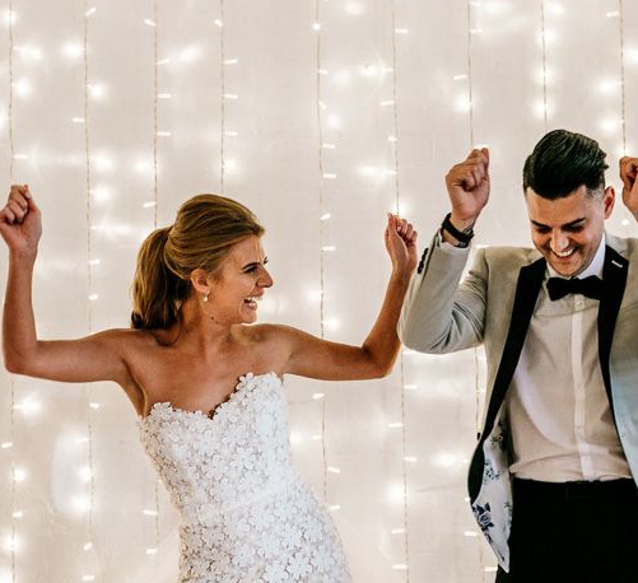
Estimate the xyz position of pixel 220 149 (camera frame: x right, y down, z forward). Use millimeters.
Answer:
(-304, -440, 3081)

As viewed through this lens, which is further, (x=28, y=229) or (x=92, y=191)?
(x=92, y=191)

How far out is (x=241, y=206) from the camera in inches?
93.9

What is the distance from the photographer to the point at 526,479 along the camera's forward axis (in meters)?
2.23

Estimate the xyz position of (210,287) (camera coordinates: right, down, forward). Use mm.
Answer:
(-257, -10, 2339)

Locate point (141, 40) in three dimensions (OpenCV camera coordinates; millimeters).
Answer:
(-552, -783, 3113)

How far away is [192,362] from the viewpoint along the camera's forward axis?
2.35 metres

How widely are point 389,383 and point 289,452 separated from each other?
74 cm

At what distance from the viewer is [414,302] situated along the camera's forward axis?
221 cm

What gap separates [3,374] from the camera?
3.06 m

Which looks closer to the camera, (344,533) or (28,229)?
(28,229)

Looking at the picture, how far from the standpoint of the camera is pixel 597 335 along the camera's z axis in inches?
85.8

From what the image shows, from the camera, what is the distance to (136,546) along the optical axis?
302cm

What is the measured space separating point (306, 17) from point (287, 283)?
83 centimetres

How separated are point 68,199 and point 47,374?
969 millimetres

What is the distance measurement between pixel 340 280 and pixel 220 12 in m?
0.92

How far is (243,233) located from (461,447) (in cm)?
110

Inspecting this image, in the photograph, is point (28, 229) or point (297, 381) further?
point (297, 381)

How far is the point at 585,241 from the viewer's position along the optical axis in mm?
2139

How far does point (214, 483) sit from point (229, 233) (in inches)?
22.9

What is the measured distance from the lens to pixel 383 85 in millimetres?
3081
